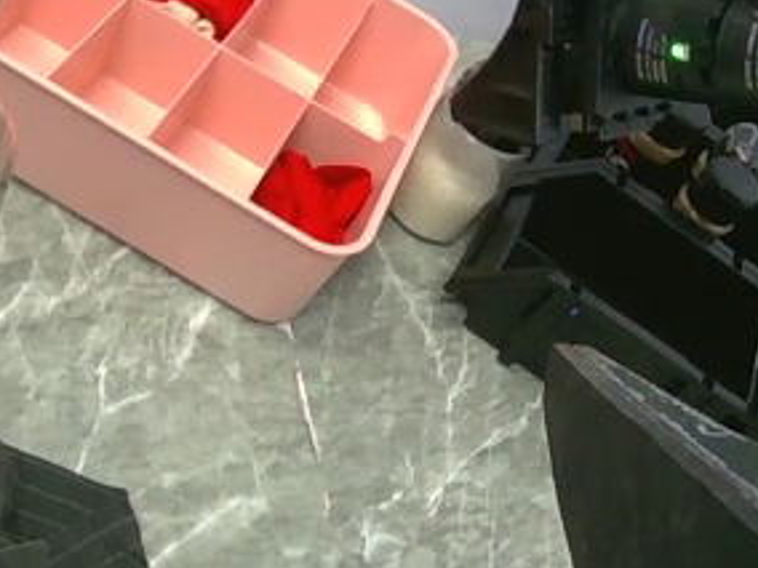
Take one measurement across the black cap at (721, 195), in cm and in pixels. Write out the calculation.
Physical size ≈ 4.4 cm
Edges: (700, 217), (749, 168)
Size in the image = √((749 - 700)² + (217 - 168)²) = 69 px
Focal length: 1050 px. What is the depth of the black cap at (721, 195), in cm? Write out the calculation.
Distance = focal length · physical size / size in the image = 1050 · 4.4 / 69 = 67.0 cm
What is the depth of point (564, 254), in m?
0.697
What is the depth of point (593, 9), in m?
0.515
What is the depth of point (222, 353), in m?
0.552
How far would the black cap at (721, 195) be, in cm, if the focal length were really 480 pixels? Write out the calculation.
Distance = focal length · physical size / size in the image = 480 · 4.4 / 69 = 30.6 cm
